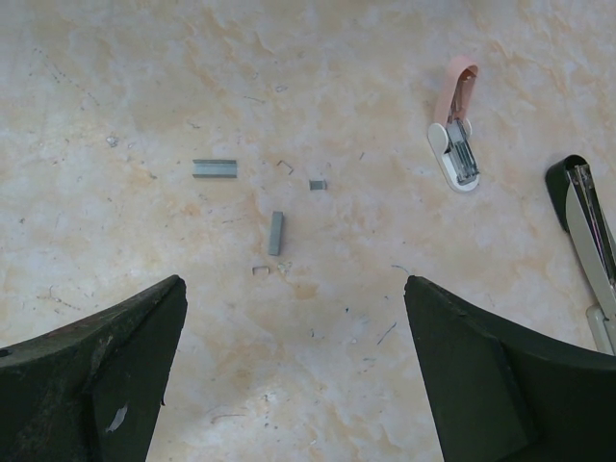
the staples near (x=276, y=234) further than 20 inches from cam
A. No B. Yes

A

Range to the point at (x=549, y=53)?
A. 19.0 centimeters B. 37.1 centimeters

B

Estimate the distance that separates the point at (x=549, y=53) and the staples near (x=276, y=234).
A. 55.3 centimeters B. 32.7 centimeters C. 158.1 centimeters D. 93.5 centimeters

B

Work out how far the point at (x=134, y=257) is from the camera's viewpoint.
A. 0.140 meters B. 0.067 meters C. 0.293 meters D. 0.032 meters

C

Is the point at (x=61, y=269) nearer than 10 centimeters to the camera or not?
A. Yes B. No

B

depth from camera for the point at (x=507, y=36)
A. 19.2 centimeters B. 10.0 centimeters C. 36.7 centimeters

C

